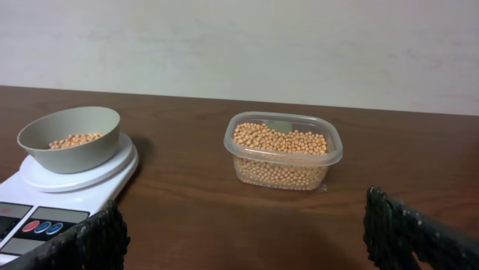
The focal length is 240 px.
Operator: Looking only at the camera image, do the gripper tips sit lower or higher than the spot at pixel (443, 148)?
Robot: Lower.
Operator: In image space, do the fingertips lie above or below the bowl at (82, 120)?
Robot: Below.
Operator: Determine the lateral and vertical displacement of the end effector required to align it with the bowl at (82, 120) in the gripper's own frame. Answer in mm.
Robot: 245mm left and 67mm down.
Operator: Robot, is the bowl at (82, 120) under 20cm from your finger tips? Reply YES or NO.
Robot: NO.
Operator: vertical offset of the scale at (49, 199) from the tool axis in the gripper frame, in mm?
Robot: 126mm down.
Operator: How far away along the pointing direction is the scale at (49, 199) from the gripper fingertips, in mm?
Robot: About 163mm.
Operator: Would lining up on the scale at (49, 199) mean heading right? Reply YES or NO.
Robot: NO.
